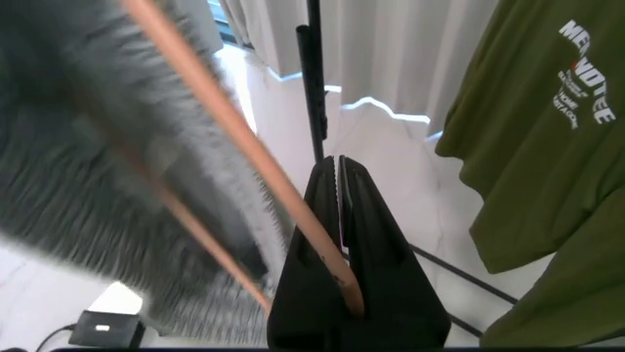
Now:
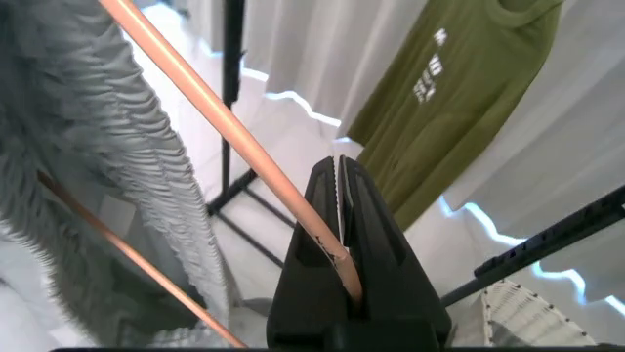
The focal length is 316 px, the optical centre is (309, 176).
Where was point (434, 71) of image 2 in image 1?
[587, 82]
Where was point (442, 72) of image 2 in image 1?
[605, 87]
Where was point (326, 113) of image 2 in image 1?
[411, 112]
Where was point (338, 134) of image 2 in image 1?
[429, 131]
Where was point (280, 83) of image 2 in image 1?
[355, 92]
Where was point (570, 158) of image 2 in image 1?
out of view
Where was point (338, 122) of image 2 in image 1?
[427, 119]
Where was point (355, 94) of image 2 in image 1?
[441, 85]
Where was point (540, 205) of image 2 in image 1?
out of view
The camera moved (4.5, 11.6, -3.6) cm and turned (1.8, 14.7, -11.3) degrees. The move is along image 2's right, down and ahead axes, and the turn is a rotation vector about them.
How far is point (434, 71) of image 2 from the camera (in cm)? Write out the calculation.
Same point in image 1: (587, 82)
Lens distortion: too large to triangulate
Estimated depth ≈ 45.2 cm
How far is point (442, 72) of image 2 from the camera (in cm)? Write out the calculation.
Same point in image 1: (605, 87)
Lens distortion: too large to triangulate
Estimated depth ≈ 42.6 cm
